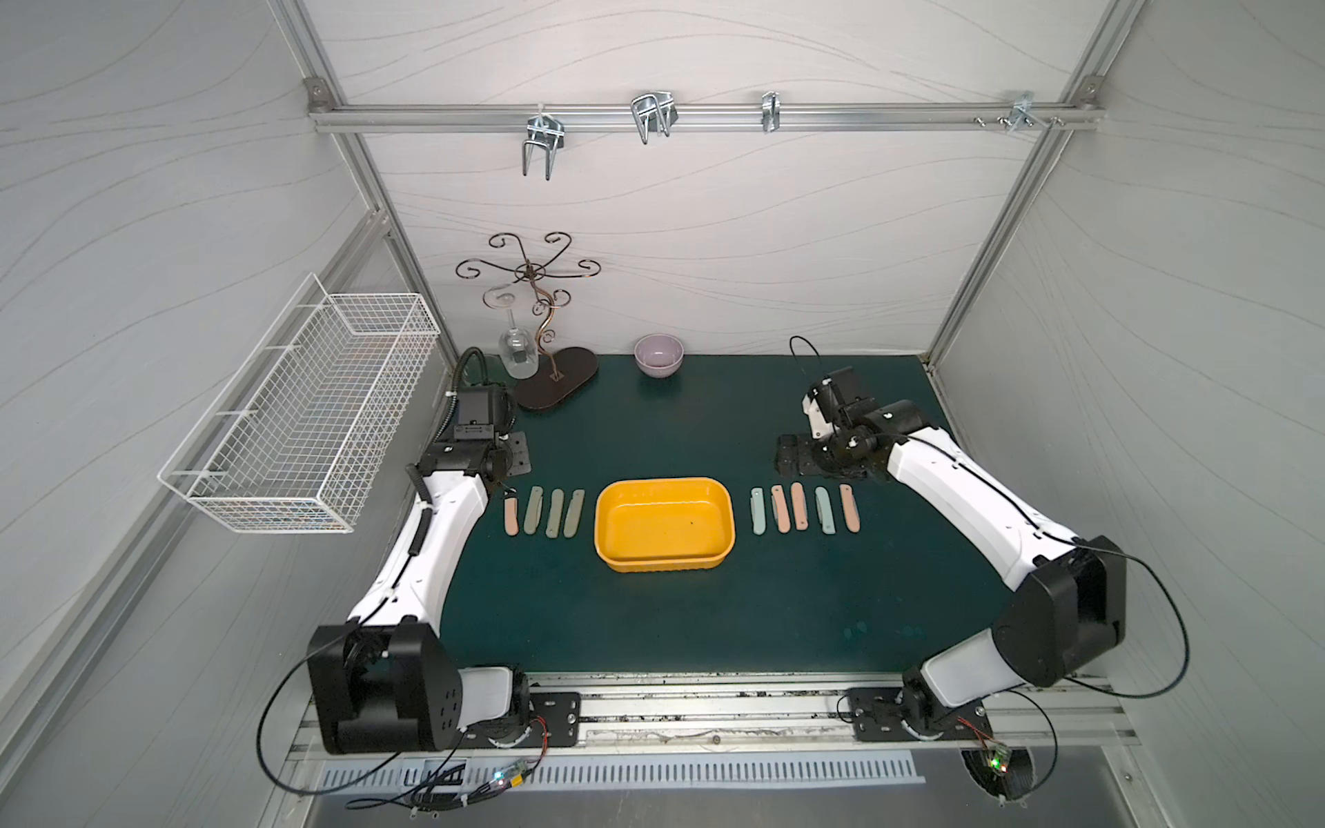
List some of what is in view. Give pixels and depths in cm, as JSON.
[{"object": "mint folding knife", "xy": [826, 517], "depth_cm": 96.5}, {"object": "pink folding knife inner", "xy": [782, 511], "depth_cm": 96.9}, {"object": "pink folding knife", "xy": [800, 510], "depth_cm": 97.3}, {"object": "white wire basket", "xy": [298, 439], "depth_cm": 69.6}, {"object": "bronze scroll cup stand", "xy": [564, 375], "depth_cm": 118.1}, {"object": "yellow plastic storage box", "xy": [643, 524], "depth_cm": 96.0}]
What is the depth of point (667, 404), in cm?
121.0
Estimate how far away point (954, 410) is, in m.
1.204
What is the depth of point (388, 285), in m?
1.001
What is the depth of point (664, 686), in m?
0.792
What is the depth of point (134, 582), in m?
0.500
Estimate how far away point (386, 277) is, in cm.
99.8
